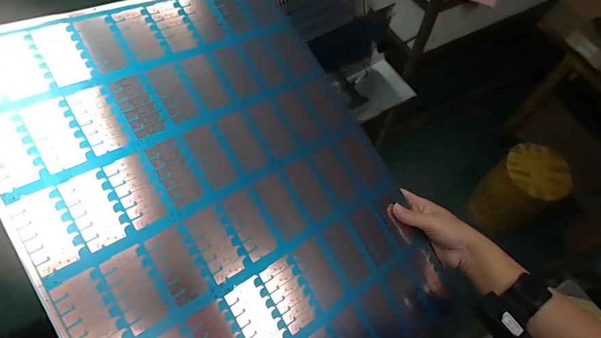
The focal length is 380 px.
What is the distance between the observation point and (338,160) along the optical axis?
0.50 metres

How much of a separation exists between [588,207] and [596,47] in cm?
55.8

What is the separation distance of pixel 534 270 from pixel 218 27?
1.82 metres

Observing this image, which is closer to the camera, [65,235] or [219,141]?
[65,235]

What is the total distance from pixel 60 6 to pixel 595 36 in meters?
2.71

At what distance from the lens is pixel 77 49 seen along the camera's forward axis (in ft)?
4.88

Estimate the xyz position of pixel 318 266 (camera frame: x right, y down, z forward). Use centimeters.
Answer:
(2.1, 11.2, 43.7)

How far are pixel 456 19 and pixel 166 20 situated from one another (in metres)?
1.25

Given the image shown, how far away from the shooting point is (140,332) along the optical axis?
36.1cm

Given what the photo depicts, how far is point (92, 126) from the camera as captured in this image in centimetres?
139.0

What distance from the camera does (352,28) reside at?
48.25 inches

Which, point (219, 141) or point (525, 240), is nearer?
point (219, 141)

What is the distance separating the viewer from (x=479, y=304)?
43.9cm

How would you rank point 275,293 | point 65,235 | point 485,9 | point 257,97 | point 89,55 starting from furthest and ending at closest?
point 89,55
point 485,9
point 257,97
point 275,293
point 65,235

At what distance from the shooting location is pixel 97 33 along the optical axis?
5.090 ft

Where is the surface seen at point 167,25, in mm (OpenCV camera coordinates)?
(-610, -659, 1747)

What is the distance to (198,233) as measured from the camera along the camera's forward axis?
1.323ft

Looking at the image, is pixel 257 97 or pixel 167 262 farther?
pixel 257 97

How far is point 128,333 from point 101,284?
0.05m

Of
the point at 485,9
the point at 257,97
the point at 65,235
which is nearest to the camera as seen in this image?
the point at 65,235

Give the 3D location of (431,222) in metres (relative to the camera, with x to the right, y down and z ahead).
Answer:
(0.166, 0.068, 0.482)

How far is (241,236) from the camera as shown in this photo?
0.42 m

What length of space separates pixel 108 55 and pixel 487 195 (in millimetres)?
1588
